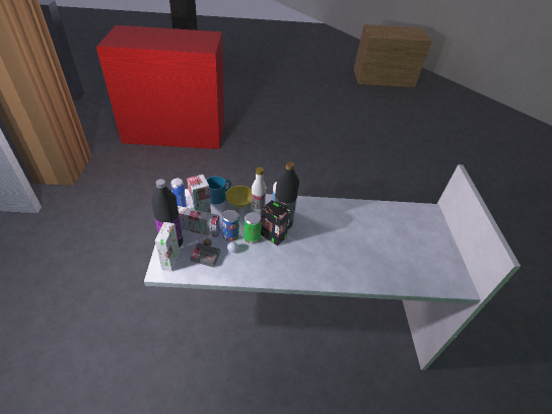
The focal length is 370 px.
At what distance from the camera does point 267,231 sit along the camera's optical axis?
1.471 metres

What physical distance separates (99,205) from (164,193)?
4.633 feet

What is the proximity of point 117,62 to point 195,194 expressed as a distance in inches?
63.18

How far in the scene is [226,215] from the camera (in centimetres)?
141.1

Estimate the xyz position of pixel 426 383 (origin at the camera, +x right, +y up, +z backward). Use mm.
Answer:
(714, -837, -1749)

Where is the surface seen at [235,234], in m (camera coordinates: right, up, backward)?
(-0.160, -0.112, -1.457)

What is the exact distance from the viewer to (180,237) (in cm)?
141.2

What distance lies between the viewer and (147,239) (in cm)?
223.8

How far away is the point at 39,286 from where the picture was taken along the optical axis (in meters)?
1.943

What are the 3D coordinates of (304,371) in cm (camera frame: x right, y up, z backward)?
(13.8, -78.7, -173.6)

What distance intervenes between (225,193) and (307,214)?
37.7 centimetres

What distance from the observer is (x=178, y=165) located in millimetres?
2779

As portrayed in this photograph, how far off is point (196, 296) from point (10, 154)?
1331mm

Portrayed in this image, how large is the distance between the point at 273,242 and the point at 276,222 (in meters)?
0.116

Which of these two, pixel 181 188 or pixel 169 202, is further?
pixel 181 188

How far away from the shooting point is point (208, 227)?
4.777 feet

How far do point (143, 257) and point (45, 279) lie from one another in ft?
1.742

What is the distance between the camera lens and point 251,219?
1.405 metres

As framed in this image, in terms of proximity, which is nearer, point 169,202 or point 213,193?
point 169,202

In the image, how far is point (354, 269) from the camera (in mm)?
1426
